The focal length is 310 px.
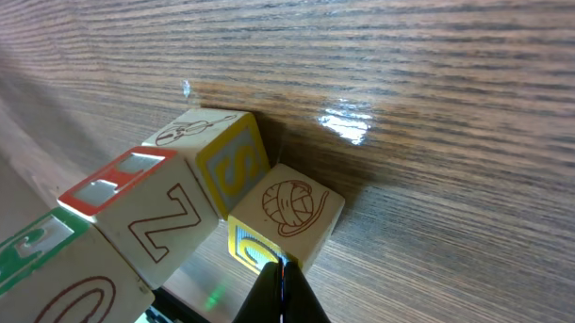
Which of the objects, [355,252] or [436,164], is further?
[355,252]

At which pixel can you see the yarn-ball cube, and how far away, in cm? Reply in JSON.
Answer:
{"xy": [286, 216], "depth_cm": 10.1}

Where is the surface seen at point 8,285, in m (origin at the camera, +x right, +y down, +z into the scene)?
(-0.059, 0.026, 0.063)

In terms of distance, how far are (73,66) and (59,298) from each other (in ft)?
0.489

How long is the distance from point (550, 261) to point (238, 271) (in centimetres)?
18.2

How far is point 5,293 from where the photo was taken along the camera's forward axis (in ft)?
0.201

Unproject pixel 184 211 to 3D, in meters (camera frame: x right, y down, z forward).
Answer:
(-0.031, 0.015, 0.092)

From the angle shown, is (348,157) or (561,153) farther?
(348,157)

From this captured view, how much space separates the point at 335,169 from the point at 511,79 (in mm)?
55

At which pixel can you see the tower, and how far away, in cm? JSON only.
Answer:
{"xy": [154, 212], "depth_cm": 8.5}

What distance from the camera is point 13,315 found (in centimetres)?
6.2

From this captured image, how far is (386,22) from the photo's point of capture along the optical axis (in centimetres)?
6.8

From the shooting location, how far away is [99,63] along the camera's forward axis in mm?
152

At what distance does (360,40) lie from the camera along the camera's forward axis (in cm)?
7.3

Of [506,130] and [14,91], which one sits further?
[14,91]

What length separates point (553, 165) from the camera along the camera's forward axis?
66 mm

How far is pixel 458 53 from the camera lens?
0.063m

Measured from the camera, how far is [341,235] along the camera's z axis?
12.4cm

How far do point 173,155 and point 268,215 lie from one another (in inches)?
1.39
